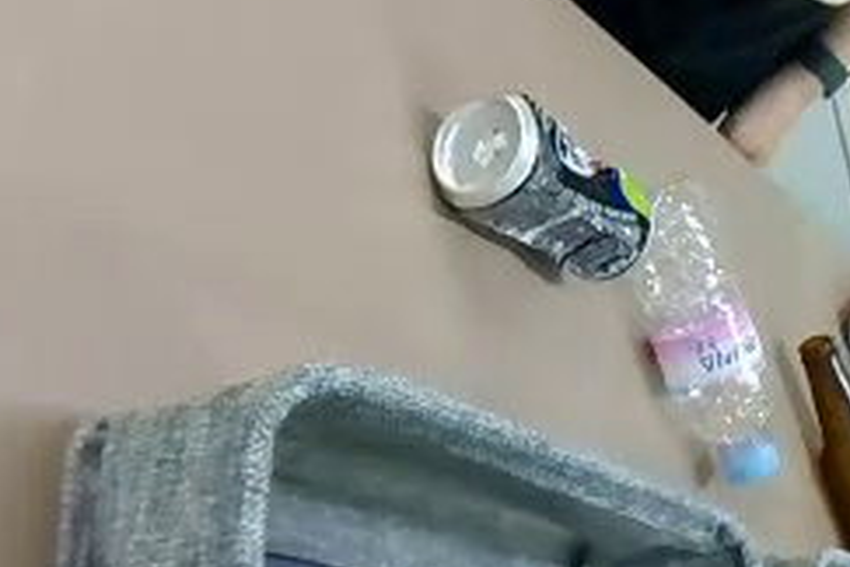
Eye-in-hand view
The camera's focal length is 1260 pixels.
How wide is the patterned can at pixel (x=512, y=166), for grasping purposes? 51 millimeters.
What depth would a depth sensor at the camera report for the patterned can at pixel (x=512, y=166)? 500 millimeters.
